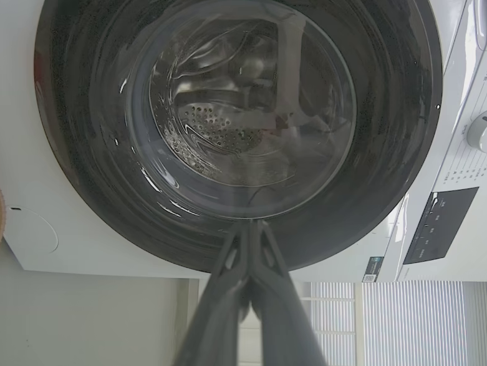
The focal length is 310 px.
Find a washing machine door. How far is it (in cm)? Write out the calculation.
Location: (89, 170)
Edges: (45, 133), (433, 133)
Apparent size = 433 - 45 = 388 px
Physical size ≈ 48.8 cm
Depth = focal length * physical size / apparent size = 310 * 48.8 / 388 = 39.0 cm
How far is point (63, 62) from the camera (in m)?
0.343
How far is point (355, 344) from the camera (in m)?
2.033
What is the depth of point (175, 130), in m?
0.461
